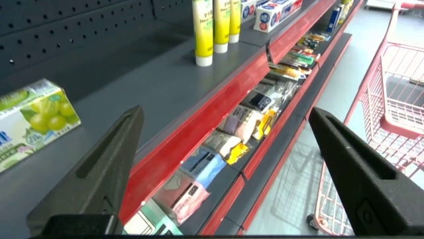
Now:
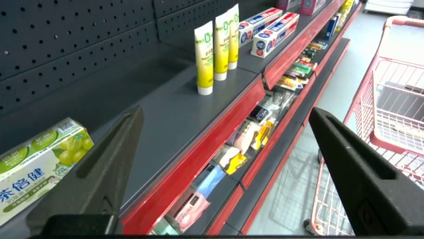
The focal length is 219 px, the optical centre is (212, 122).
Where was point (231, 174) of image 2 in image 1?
[232, 164]
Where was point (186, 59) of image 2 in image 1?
[184, 34]
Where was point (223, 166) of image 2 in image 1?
[224, 155]
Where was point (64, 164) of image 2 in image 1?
[37, 130]
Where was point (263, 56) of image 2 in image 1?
[267, 30]
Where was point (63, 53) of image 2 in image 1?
[46, 20]
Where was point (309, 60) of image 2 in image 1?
[312, 51]
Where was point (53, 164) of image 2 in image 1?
[23, 129]
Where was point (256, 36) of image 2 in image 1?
[260, 8]
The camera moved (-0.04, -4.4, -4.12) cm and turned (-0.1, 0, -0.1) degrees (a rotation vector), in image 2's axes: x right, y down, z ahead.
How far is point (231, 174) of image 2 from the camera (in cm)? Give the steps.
Match in image 1: (232, 164)
Lens distortion: small
Without the rotation = (232, 164) rotated by (0.1, 0, 0.1) degrees = (232, 164)
Disparity in y = 164 - 174 = -10 px
Pixels from centre = 164 - 122 = 42 px
Depth = (focal length * move down - pixels from centre * move ahead) / disparity = (219 * (-4.4) - 42 * (-4.12)) / (-10) = (-963.6 - (-173.04)) / (-10) = -790.56 / (-10) = 79.1 cm
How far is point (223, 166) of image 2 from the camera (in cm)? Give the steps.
Match in image 1: (224, 155)
Lens distortion: small
Without the rotation = (224, 155) rotated by (0.1, 0, 0.1) degrees = (224, 155)
Disparity in y = 155 - 166 = -11 px
Pixels from centre = 155 - 122 = 33 px
Depth = (focal length * move down - pixels from centre * move ahead) / disparity = (219 * (-4.4) - 33 * (-4.12)) / (-11) = (-963.6 - (-135.96)) / (-11) = -827.64 / (-11) = 75.2 cm
